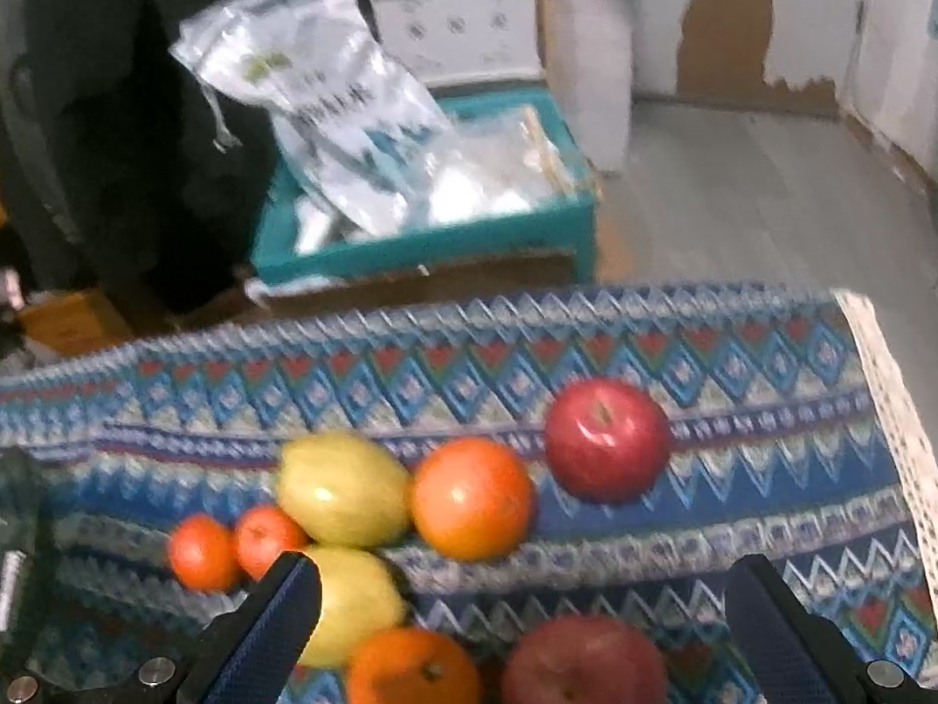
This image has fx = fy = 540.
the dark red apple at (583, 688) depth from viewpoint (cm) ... 20.2
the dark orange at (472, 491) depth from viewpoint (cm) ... 26.2
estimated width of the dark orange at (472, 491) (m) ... 0.064
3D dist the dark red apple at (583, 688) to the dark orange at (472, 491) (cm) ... 10.9
